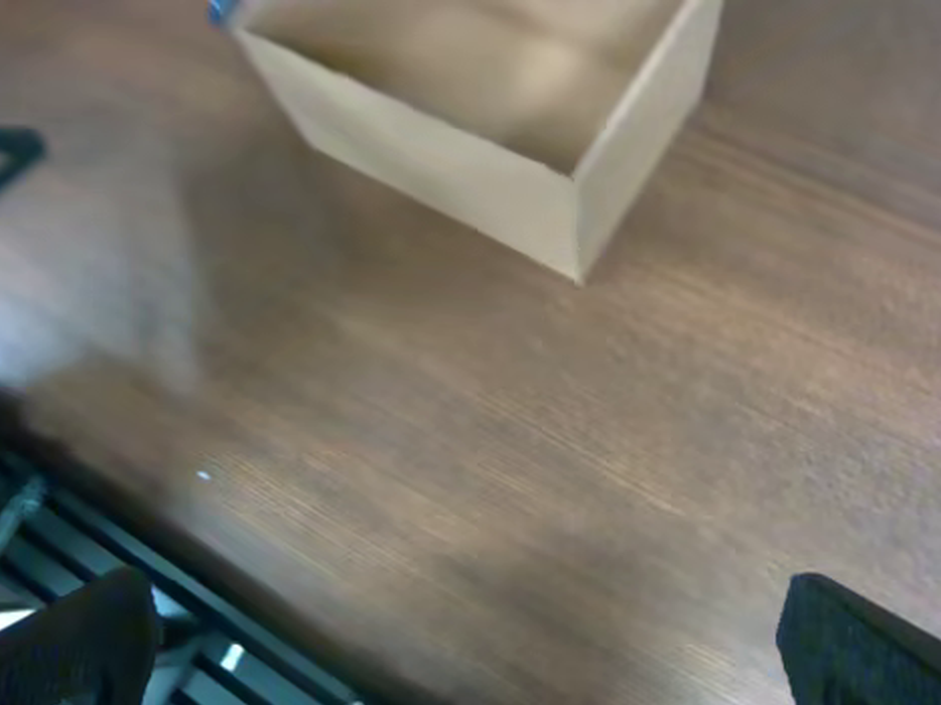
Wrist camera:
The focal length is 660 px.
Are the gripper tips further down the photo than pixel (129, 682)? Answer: no
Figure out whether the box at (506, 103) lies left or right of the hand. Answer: right
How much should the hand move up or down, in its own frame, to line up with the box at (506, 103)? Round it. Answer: up by 5 centimeters
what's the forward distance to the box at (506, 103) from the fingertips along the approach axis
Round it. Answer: about 35 centimeters
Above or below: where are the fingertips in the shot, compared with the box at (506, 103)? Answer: below
